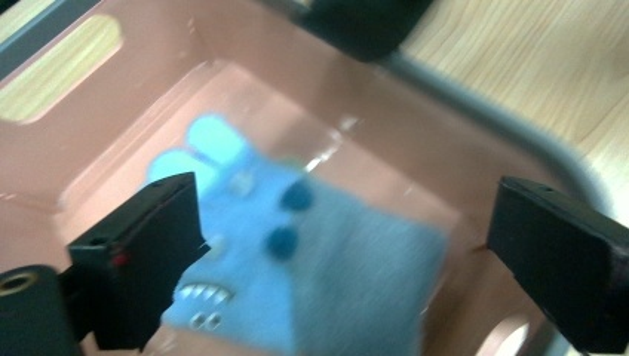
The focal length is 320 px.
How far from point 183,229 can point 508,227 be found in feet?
0.282

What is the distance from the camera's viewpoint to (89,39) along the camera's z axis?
11.29 inches

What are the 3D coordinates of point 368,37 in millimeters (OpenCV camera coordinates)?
(11, -30, 68)

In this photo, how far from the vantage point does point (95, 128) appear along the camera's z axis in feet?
0.728

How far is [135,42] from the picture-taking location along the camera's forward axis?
8.29 inches

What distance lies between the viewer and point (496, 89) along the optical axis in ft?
0.725

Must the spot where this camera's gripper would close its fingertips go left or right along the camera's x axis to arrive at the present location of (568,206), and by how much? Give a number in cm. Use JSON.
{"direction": "right", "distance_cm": 4.8}

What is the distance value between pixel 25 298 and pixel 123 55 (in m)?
0.202

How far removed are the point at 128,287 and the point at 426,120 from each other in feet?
0.428

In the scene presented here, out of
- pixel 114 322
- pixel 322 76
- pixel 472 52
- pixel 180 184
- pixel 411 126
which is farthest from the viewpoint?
pixel 472 52

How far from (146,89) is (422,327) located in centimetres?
24.0

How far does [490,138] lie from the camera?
12.6 cm

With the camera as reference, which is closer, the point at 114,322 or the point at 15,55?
the point at 114,322

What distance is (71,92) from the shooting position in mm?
198

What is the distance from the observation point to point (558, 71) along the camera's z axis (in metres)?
0.220

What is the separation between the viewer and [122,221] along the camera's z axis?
0.066m

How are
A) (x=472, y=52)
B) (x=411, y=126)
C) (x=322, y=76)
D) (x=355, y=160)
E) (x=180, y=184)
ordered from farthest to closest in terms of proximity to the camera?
(x=472, y=52)
(x=355, y=160)
(x=322, y=76)
(x=411, y=126)
(x=180, y=184)

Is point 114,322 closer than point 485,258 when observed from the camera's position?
Yes

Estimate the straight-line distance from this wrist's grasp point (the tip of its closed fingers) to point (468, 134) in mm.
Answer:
63

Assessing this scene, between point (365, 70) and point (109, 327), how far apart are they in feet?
0.444

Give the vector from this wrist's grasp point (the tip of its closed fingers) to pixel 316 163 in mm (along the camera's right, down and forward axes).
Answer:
(-8, -17, 100)

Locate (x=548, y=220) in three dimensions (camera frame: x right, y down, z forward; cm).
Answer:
(5.3, 1.0, 7.3)

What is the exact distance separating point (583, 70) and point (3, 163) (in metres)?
0.374

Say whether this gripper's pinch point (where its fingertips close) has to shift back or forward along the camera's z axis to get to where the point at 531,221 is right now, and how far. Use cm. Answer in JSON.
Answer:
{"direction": "back", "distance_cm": 3.5}

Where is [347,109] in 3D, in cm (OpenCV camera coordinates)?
(2.0, -4.1, 19.1)

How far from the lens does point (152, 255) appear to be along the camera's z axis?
0.226 ft
